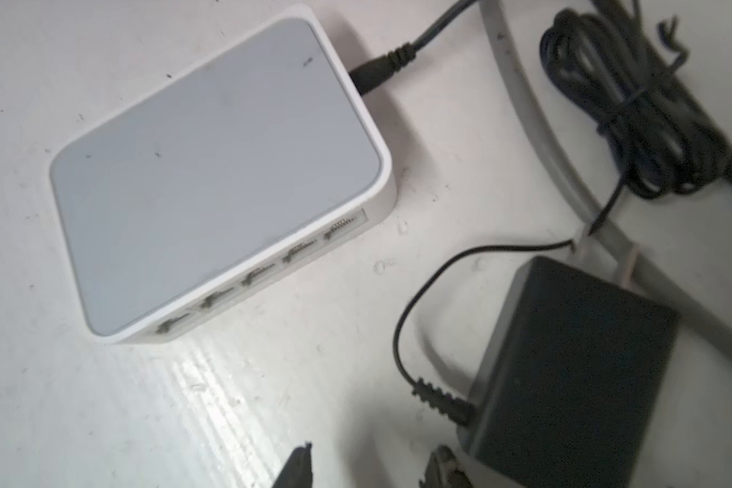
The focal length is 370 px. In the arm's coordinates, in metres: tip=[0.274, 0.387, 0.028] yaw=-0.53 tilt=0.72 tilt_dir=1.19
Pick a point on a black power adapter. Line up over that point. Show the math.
Black power adapter: pixel (571, 372)
Spot straight below the gripper: (374, 447)
Gap right in the image ≈ 0.049 m
Gap up in the image ≈ 0.021 m
Image right, in the arm's axes = (cos(yaw), sin(yaw)) = (cos(-0.53), sin(-0.53)) = (0.863, -0.506)
Image up, in the arm's axes = (-sin(yaw), cos(yaw)) = (0.506, 0.863)
Move = gap right × image right + gap up × image up = 0.049 × (0.863, -0.506) + 0.021 × (0.506, 0.863) = (0.053, -0.007) m
Target = tip + move = (0.274, 0.387) + (0.053, -0.007) = (0.327, 0.380) m
Distance to move = √(0.053² + (-0.007)²) = 0.053 m
Already lined up (within 0.02 m)? 0.053 ≥ 0.02, so no
